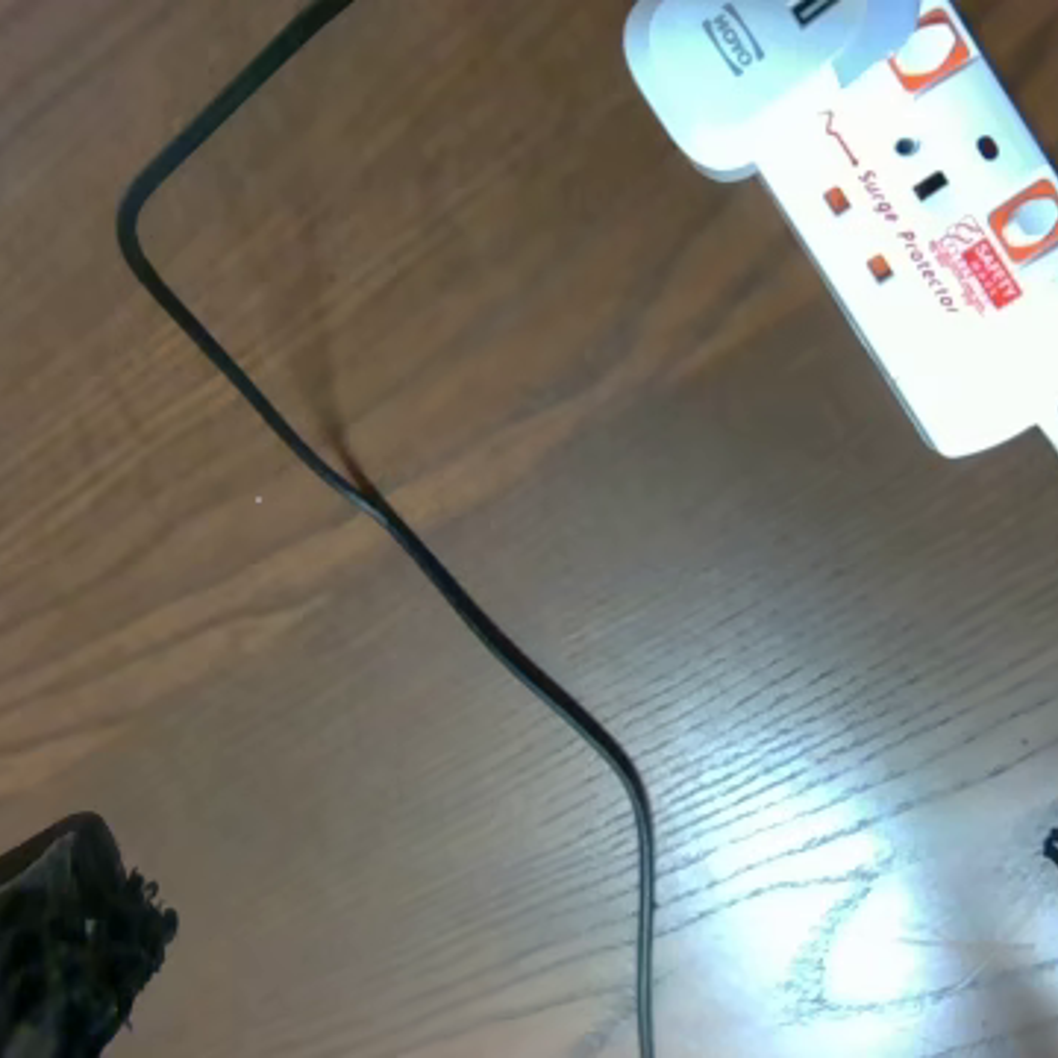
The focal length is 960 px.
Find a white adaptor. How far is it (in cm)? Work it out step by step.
Location: (883, 148)
Edges: (806, 242), (997, 81)
Size in pixels = √((997 - 806)² + (242 - 81)²) = 250 px
Actual size ≈ 6.4 cm
Distance = focal length × actual size / size in pixels = 960 × 6.4 / 250 = 24.6 cm
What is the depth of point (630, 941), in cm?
34.6
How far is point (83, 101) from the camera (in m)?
0.325
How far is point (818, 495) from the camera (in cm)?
30.4
